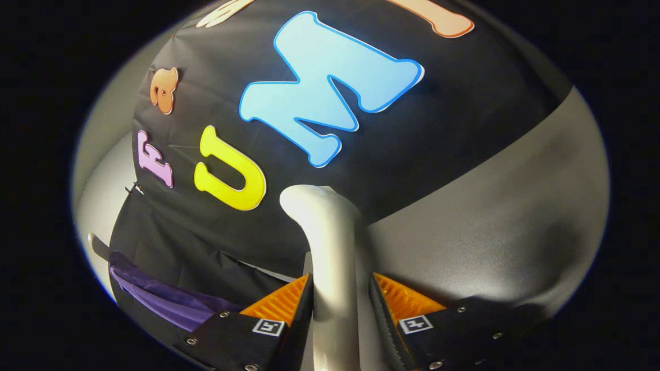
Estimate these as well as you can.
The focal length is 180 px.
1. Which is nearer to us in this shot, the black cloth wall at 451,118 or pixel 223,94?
the black cloth wall at 451,118
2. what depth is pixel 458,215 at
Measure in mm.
126 mm
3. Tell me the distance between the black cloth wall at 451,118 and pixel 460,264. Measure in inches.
13.3 in
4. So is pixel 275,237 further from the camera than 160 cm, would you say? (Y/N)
N
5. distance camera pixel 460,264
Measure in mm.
102 mm
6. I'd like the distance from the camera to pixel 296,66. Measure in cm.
29.5 cm
